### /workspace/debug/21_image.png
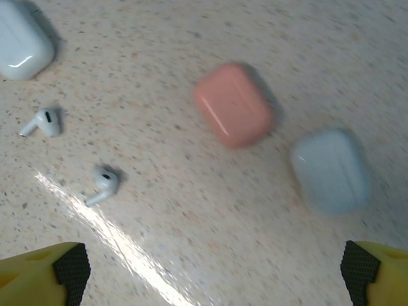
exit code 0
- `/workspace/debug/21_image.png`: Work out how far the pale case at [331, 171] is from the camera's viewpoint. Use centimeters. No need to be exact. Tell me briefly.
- 19 cm, roughly.
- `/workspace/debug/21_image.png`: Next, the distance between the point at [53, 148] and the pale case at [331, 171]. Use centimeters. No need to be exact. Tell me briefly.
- Estimated: 21 cm.
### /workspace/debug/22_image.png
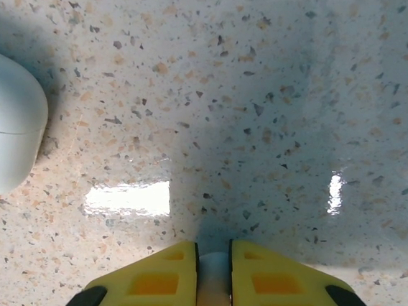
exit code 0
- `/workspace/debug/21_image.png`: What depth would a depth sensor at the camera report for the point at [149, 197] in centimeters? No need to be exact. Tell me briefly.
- Depth: 22 cm.
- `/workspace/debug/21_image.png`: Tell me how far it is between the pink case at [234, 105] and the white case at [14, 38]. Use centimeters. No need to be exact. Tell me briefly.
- Roughly 17 cm in a straight line.
